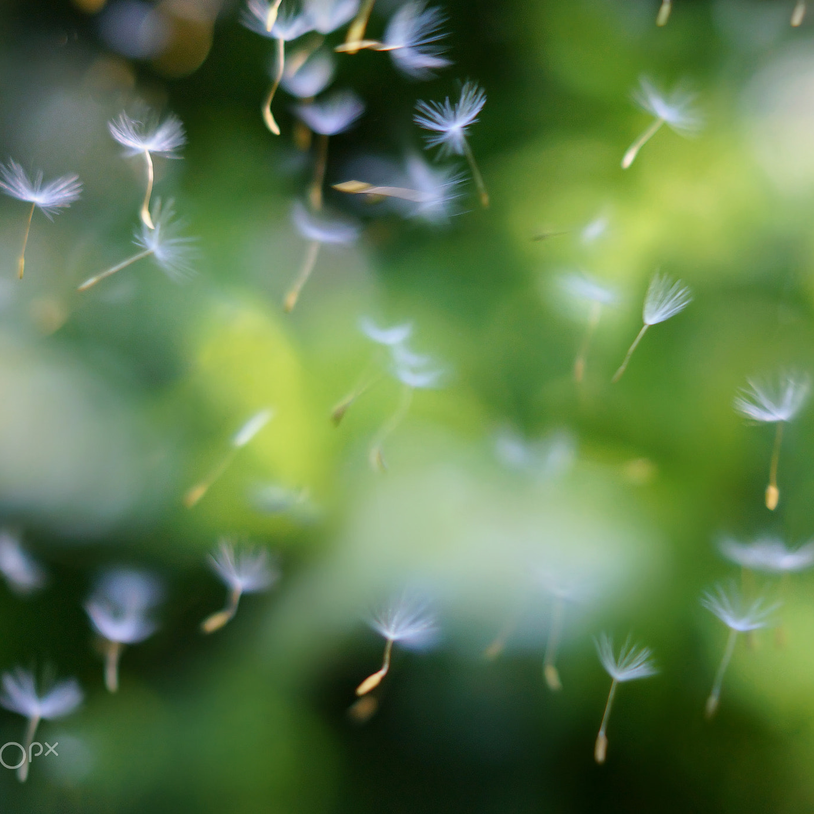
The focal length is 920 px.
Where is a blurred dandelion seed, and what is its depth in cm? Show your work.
Position in the image: (736, 625)
Opposite edges: (710, 718), (737, 587)
Span in pixels = √((737 − 710)² + (718 − 587)²) = 134 px
Physical span ≈ 1.4 cm
Distance from the camera = focal length × physical span / span in pixels = 920 × 1.4 / 134 = 9.6 cm
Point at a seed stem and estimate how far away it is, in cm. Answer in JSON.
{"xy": [367, 4], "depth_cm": 9.2}
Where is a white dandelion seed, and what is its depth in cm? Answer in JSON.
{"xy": [280, 34], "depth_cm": 9.1}
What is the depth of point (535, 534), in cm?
9.8
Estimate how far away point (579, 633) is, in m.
0.098
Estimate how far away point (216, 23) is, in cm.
9.9
